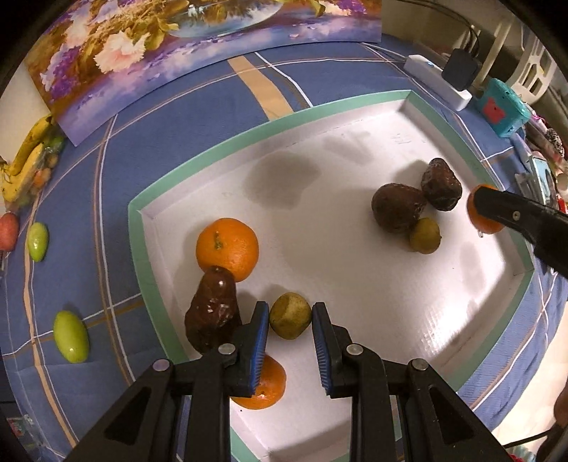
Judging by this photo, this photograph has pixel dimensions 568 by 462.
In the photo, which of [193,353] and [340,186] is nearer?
[193,353]

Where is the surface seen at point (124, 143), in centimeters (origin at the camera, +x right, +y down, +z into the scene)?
(-19.1, -12.5, 17.9)

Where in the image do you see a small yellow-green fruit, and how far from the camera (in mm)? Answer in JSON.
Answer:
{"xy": [289, 320], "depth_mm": 113}

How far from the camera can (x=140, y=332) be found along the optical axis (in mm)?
131

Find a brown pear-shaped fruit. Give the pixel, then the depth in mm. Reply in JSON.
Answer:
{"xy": [212, 316], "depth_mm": 100}

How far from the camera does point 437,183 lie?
126 mm

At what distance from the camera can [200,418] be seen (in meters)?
0.045

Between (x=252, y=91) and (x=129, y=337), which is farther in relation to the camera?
(x=252, y=91)

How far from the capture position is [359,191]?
0.154m

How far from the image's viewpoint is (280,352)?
126 mm

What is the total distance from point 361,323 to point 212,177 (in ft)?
0.491

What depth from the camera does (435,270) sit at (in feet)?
0.447

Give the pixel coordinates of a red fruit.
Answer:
(8,231)

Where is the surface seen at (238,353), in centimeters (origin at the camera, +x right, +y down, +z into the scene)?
(-2.0, 4.2, 7.9)

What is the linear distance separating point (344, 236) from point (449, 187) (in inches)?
3.53

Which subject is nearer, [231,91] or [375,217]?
[375,217]

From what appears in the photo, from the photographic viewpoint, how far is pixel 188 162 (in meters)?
0.133

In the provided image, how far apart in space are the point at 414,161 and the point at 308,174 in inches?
4.03

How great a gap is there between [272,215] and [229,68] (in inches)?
9.32

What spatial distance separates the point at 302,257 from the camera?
0.142 m
